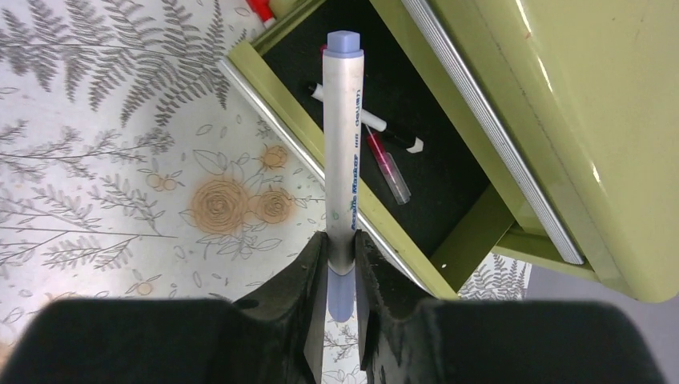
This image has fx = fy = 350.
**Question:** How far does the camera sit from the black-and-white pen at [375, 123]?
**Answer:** Approx. 26.8 cm.

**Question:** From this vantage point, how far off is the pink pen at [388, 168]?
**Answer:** Approx. 28.8 cm.

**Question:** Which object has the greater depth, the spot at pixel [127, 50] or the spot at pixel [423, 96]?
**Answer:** The spot at pixel [423, 96].

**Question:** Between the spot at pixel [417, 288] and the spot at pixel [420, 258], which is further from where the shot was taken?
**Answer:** The spot at pixel [420, 258].

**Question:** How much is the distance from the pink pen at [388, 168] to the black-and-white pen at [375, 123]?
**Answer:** Approx. 4.0 cm.

